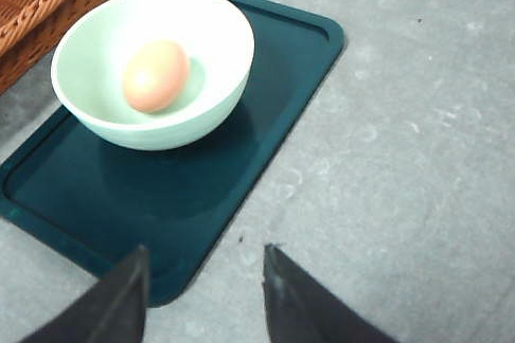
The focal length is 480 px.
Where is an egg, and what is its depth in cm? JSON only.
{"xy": [158, 69], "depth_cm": 33.9}
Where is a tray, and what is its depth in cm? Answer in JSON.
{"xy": [94, 198], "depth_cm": 32.2}
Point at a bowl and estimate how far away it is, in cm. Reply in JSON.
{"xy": [212, 31], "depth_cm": 34.9}
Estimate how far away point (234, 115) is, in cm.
35.0
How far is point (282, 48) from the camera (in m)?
0.384
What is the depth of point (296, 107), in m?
0.343
